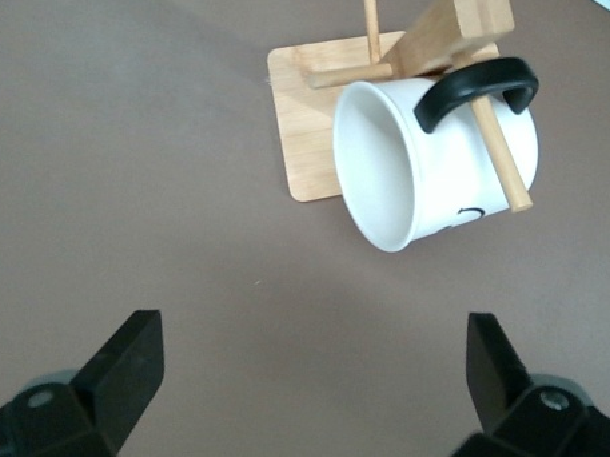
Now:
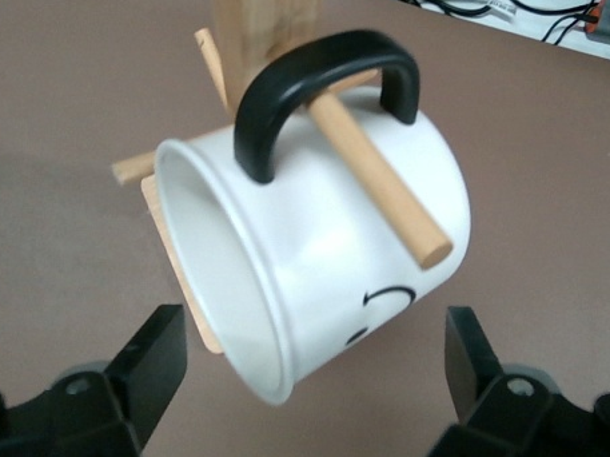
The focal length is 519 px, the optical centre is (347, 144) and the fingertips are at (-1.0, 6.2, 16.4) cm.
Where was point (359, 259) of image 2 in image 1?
[464, 188]
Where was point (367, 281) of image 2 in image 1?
[465, 200]
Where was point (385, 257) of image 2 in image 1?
[478, 190]
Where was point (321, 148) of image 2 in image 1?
[464, 118]
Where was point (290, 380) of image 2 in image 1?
[409, 239]
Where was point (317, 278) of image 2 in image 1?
[440, 191]
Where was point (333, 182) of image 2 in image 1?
[465, 141]
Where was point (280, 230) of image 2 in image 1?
[430, 161]
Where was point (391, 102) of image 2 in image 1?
[511, 97]
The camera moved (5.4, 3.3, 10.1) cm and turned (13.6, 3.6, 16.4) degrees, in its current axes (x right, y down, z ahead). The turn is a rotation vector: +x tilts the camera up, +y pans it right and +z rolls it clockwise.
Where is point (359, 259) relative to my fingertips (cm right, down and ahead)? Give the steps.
In image 1: (464, 188)
Lens distortion: small
Corrected for the turn = (464, 188) rotated by (-13.6, -3.6, -16.4) degrees = (460, 282)
Shift in x = 460 - 359 = 101 px
Pixels from centre = 460 - 347 = 113 px
Depth = (focal length * move right - pixels from centre * move ahead) / shift = (519 * 5.4 - 113 * 10.1) / 101 = (2802.6 - 1141.3) / 101 = 1661.3 / 101 = 16.4 cm
Right of the camera = (x - centre x) * depth / focal length = (359 - 347) * 16.4 / 519 = 0.4 cm
Down from the camera = (y - centre y) * depth / focal length = (259 - 144) * 16.4 / 519 = 3.6 cm
Offset = (right, down, depth) - fingertips = (0.4, 3.6, 16.4) - (-1.0, 6.2, 16.4) = (1.4, -2.6, 0.0) cm
Would closing now pinch that exact spot? no
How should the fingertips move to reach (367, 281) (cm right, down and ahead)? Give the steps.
In image 1: (465, 200)
Lens distortion: small
Corrected for the turn = (465, 200) rotated by (-13.6, -3.6, -16.4) degrees = (465, 294)
Shift in x = 465 - 367 = 98 px
Pixels from centre = 465 - 347 = 118 px
Depth = (focal length * move right - pixels from centre * move ahead) / shift = (519 * 5.4 - 118 * 10.1) / 98 = (2802.6 - 1191.8) / 98 = 1610.8 / 98 = 16.4 cm
Right of the camera = (x - centre x) * depth / focal length = (367 - 347) * 16.4 / 519 = 0.6 cm
Down from the camera = (y - centre y) * depth / focal length = (281 - 144) * 16.4 / 519 = 4.3 cm
Offset = (right, down, depth) - fingertips = (0.6, 4.3, 16.4) - (-1.0, 6.2, 16.4) = (1.6, -1.9, 0.0) cm
Would closing now pinch that exact spot? no
